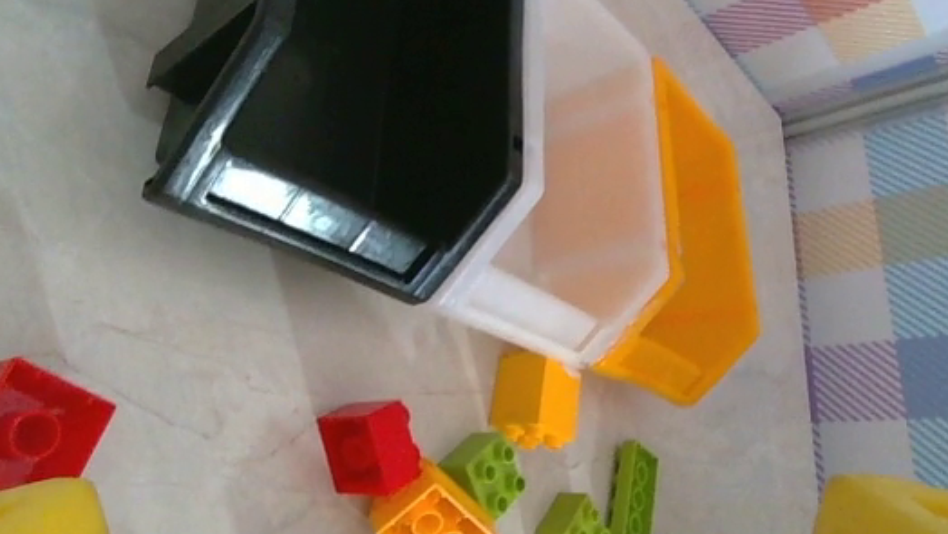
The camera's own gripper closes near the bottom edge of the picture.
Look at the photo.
[request] Left or right: which way must the jaws travel to line up with the black bin at (371, 78)?
[reply] Looks like left.
[request] How far forward along the approach axis does the black bin at (371, 78) sit relative to the gripper's fingertips? No need to be exact.
[reply] Estimated 27 cm.
